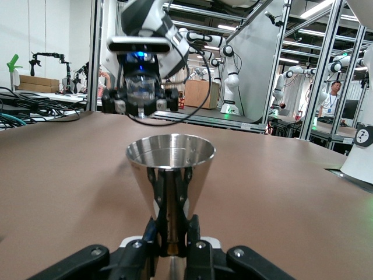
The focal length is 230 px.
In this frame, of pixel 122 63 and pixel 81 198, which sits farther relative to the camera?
pixel 122 63

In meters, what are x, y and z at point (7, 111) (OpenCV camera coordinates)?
(-0.610, -0.104, 0.755)

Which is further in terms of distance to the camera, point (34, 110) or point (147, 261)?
point (34, 110)

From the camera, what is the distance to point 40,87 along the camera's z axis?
206.1 cm

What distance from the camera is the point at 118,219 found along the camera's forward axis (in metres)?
0.28

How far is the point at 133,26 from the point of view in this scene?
38.2 centimetres

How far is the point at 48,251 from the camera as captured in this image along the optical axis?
0.21 meters

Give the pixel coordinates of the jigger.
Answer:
(170,166)

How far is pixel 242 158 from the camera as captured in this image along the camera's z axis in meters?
0.67

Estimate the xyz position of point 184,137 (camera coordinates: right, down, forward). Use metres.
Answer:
(-0.002, -0.003, 0.125)

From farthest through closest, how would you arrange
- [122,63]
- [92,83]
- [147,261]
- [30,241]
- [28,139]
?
[92,83]
[28,139]
[122,63]
[30,241]
[147,261]

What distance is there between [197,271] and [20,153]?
509mm

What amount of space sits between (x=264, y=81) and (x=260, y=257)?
2049 millimetres

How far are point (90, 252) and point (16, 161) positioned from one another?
0.41 m

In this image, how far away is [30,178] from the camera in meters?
0.36

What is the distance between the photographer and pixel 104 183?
1.236ft

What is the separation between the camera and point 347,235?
32.1cm

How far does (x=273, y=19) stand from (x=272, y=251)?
195.0 cm
